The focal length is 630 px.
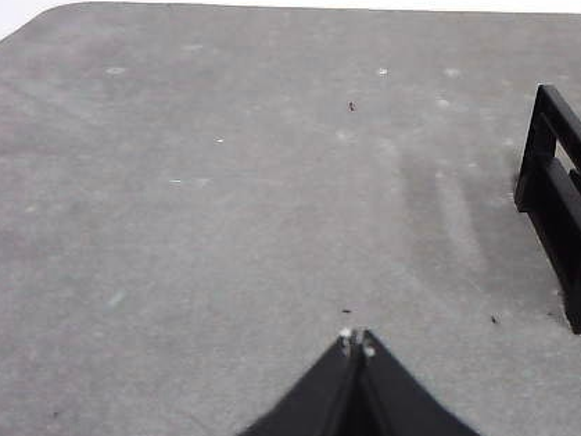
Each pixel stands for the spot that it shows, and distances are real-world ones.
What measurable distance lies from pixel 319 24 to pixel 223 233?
405 millimetres

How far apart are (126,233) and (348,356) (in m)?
0.276

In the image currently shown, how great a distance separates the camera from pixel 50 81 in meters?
0.568

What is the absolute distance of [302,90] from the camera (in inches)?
21.36

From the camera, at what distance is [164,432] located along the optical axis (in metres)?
0.255

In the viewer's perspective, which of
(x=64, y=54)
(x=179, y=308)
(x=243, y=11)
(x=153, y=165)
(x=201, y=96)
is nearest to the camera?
(x=179, y=308)

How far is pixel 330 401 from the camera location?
0.318 feet

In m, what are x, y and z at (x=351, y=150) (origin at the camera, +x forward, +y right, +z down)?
(0.450, 0.044, -0.048)

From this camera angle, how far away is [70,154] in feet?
1.482

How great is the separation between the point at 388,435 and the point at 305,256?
0.857ft

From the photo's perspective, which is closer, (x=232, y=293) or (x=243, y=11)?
(x=232, y=293)

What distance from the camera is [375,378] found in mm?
105

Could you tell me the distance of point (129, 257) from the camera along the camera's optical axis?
35.1cm

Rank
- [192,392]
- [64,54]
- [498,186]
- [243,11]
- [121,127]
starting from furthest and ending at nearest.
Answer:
[243,11] → [64,54] → [121,127] → [498,186] → [192,392]

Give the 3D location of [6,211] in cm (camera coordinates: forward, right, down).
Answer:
(39.3, -16.6, -0.4)

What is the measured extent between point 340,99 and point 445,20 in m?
0.261

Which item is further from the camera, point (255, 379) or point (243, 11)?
point (243, 11)

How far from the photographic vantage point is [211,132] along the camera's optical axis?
477 millimetres

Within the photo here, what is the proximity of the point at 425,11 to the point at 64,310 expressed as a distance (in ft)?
1.889

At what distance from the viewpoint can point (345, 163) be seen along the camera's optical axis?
43.6 centimetres

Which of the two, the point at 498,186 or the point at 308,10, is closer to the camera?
the point at 498,186

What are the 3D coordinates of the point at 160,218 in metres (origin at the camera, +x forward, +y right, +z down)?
(0.382, -0.076, 0.000)

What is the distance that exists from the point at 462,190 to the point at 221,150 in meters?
0.171
